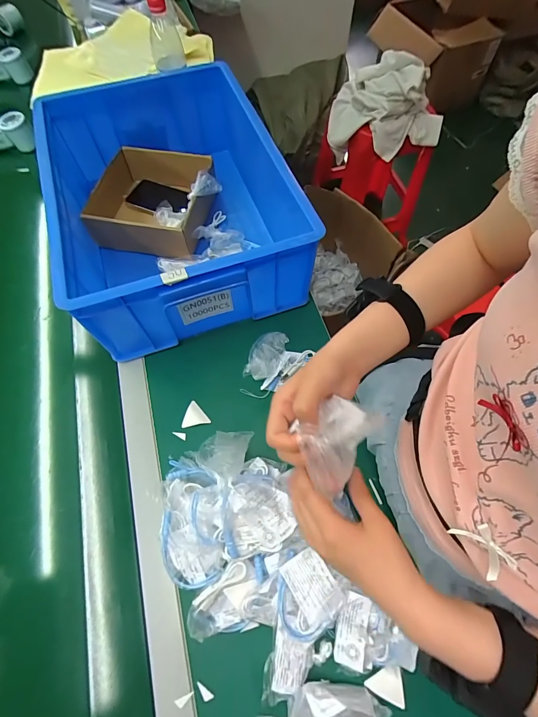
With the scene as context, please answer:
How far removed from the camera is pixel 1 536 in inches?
26.25

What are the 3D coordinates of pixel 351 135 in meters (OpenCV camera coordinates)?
(0.271, -0.731, 1.137)

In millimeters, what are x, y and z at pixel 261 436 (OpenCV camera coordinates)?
(-12, 112, 506)

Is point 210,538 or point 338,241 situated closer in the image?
point 210,538

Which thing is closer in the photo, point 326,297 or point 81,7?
point 81,7

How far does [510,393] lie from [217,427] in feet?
1.25

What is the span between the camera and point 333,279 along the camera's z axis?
4.600ft

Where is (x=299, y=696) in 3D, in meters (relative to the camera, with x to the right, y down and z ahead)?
(0.031, 0.349, 0.361)

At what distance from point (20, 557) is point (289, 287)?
0.75 meters

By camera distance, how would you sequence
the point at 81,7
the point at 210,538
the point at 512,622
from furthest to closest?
the point at 81,7, the point at 210,538, the point at 512,622

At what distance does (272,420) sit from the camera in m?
0.30

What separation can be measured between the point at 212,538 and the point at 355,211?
122.8cm

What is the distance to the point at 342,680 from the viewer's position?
37.7 centimetres

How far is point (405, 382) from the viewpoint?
414 mm

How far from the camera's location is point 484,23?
1755 mm

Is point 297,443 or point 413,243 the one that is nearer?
point 297,443

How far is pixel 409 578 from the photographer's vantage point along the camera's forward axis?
269 mm

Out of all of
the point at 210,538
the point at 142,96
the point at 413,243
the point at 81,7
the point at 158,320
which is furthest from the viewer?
the point at 413,243

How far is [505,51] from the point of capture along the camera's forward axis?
1.77m

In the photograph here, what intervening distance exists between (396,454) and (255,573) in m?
0.22

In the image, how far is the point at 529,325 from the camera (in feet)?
0.64

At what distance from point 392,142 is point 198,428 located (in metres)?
1.14

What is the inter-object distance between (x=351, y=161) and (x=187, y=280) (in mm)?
1067
